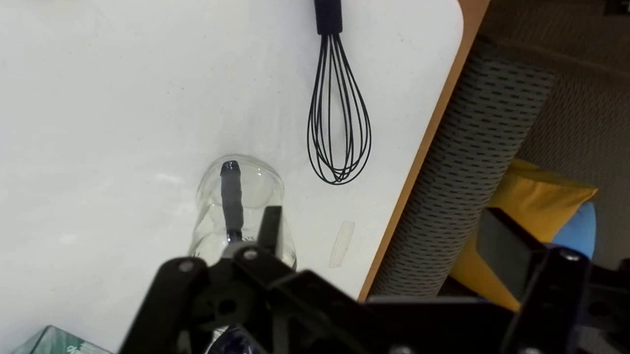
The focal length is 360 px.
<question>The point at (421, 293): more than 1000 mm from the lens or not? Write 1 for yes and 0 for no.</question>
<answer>0</answer>
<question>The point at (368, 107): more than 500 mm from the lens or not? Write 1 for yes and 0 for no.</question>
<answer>0</answer>
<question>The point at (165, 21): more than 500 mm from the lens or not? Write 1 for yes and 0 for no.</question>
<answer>0</answer>
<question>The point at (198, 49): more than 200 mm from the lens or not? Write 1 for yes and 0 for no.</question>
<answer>1</answer>
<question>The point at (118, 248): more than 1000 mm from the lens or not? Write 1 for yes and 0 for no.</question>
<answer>0</answer>
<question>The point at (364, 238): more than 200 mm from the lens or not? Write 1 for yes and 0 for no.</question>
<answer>1</answer>
